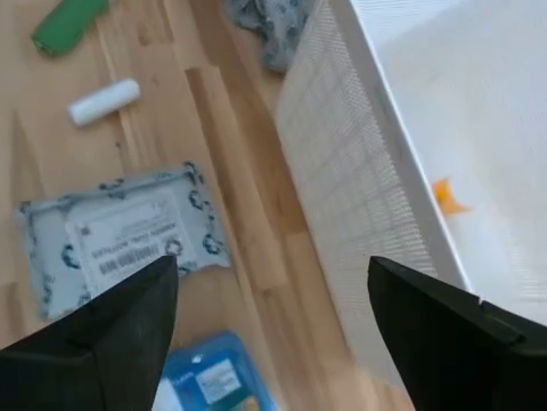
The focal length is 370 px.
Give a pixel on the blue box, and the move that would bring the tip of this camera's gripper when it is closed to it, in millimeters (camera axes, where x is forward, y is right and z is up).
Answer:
[213,377], offset (219, -56, -136)

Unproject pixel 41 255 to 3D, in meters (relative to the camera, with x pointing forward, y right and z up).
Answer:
(0.311, -0.206, -0.044)

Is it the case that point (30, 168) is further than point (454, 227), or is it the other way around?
point (454, 227)

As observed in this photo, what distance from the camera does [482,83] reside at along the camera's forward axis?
0.491 meters

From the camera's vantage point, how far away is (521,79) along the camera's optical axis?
1.476ft

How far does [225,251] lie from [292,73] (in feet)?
0.637

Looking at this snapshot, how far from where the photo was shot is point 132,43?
0.435 m

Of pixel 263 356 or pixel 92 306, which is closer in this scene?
pixel 92 306

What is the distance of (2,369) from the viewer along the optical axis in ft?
0.121

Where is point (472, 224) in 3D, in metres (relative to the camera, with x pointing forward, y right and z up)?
(0.509, 0.262, -0.025)

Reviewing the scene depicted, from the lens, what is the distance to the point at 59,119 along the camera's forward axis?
38.5 centimetres

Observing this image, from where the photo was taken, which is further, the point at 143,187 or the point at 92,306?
the point at 143,187

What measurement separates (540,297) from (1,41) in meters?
0.706

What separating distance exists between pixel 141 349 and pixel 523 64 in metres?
0.520

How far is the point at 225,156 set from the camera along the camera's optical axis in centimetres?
43.3

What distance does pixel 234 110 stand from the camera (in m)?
0.452

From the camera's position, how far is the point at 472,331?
68mm

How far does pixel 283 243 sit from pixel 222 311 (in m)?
0.101

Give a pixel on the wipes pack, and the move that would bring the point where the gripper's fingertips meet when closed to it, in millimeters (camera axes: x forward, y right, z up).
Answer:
[124,239], offset (225, -141, -13)
